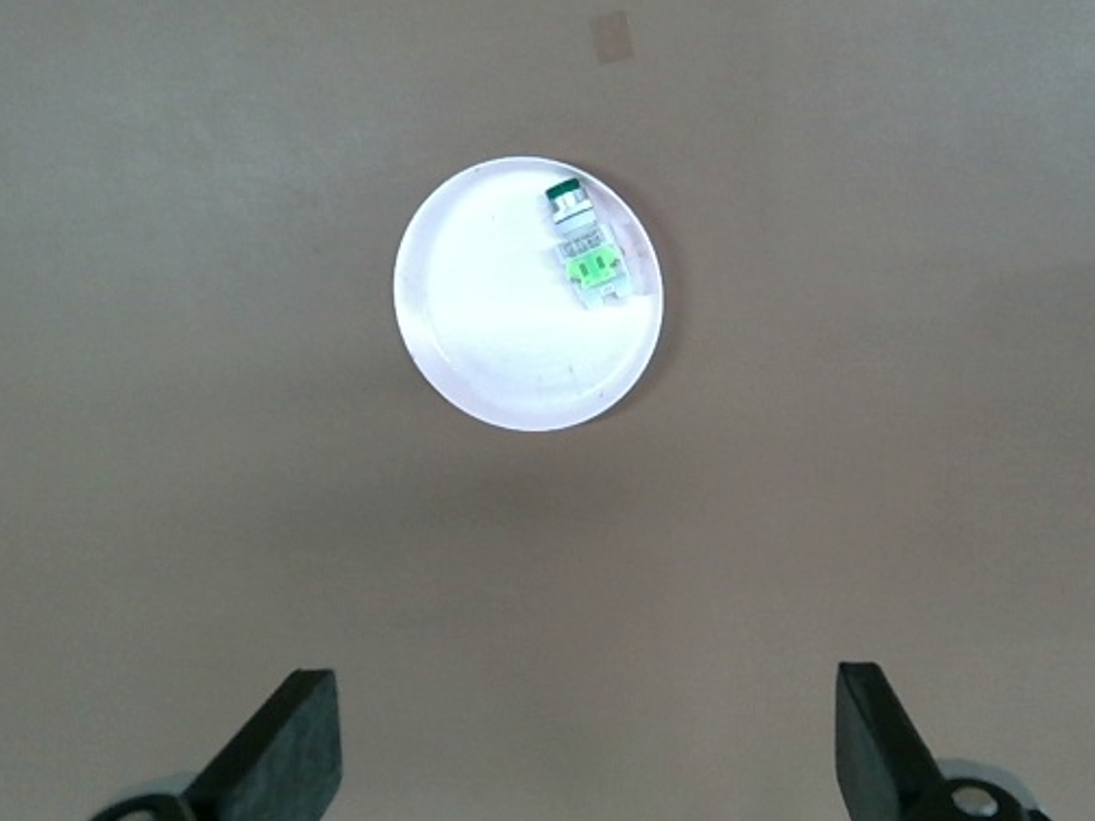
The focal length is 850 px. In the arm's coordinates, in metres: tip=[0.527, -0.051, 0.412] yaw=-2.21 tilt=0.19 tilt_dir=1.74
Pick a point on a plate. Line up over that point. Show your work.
Plate: pixel (497, 327)
Where the gripper would land: (713, 317)
Gap right in the picture ≈ -0.150 m
Gap up in the picture ≈ -0.008 m
Picture right, in the arm's axes = (cos(yaw), sin(yaw)) = (cos(-2.21), sin(-2.21)) = (-0.597, -0.803)
Picture up, in the arm's axes = (-sin(yaw), cos(yaw)) = (0.803, -0.597)
Move = gap right × picture right + gap up × picture up = -0.150 × (-0.597, -0.803) + (-0.008) × (0.803, -0.597) = (0.083, 0.125) m
New position = tip + move = (0.527, -0.051) + (0.083, 0.125) = (0.610, 0.074) m
Length of the move = √(0.083² + 0.125²) = 0.150 m
Lined up before moving (within 0.02 m)? 0.150 ≥ 0.02, so no
